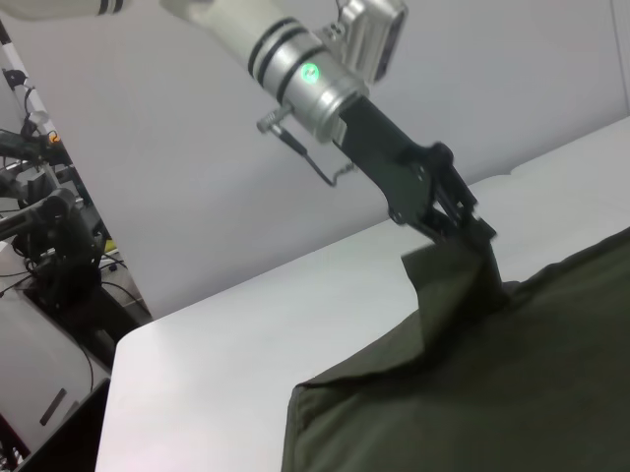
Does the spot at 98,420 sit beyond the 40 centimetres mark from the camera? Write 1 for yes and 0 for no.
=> 1
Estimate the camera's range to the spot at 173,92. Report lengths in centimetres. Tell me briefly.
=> 78.0 centimetres, roughly.
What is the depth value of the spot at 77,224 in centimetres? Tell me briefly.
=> 177.1 centimetres or so.
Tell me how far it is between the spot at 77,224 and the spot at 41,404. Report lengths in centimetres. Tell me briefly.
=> It's about 63.9 centimetres.
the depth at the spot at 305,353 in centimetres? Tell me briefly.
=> It's roughly 60.3 centimetres from the lens.
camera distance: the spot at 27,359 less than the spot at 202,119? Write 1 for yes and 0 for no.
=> 0
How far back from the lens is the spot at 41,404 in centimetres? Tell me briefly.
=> Depth: 195.7 centimetres.
